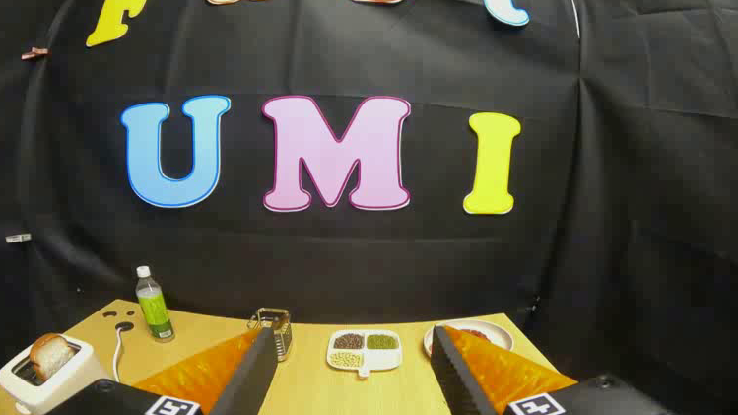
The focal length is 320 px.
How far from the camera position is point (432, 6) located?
0.743 meters

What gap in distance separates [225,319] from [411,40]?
0.995 m

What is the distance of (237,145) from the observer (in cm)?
74.9

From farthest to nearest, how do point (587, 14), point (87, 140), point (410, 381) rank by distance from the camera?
point (587, 14) → point (87, 140) → point (410, 381)

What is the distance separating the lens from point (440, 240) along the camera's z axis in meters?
0.860

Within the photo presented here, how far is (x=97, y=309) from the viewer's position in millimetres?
751

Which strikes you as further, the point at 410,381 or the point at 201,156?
the point at 201,156

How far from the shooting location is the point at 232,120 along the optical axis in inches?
28.95

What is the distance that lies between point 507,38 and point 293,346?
44.36 inches

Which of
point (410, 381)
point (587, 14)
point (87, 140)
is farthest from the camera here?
point (587, 14)

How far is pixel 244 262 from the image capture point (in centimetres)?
80.3

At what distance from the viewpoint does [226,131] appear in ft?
2.422

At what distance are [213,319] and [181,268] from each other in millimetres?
186

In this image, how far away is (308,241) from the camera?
2.670 feet

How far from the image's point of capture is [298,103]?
74.7 centimetres

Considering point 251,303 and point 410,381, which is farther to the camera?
point 251,303

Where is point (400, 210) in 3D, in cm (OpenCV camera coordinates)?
(8.1, 0.9, 83.1)

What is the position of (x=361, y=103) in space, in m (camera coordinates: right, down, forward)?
(-0.019, -0.299, 0.768)

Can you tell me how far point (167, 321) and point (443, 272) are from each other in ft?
2.434

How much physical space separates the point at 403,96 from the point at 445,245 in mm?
472

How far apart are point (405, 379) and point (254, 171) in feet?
2.112

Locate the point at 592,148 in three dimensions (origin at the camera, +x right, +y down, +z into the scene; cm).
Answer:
(72.1, -21.3, 84.4)
